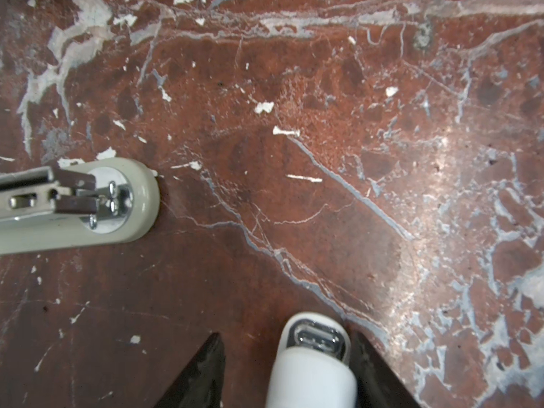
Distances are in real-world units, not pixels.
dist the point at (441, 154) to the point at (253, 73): 9 cm
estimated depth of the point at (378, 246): 10 cm
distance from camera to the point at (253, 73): 11 cm
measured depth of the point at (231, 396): 11 cm
